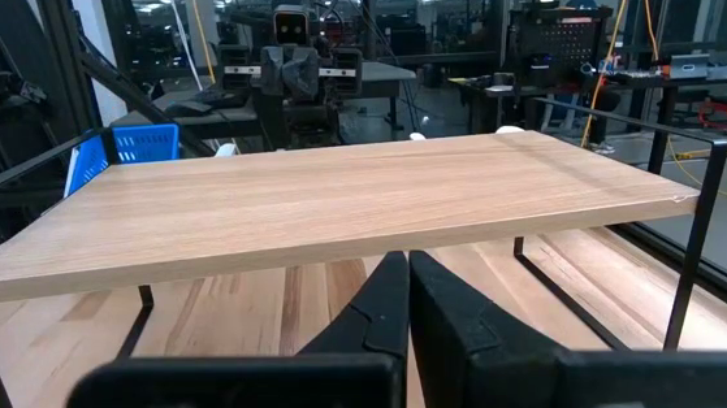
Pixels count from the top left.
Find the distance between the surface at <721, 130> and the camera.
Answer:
437.3 centimetres
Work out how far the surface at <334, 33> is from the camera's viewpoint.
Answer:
60.4 centimetres
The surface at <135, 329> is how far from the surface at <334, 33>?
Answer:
45.3 centimetres
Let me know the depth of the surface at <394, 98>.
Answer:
126.7 centimetres
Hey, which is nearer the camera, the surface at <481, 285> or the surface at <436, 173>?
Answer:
the surface at <436, 173>
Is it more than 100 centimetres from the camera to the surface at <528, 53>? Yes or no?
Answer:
yes
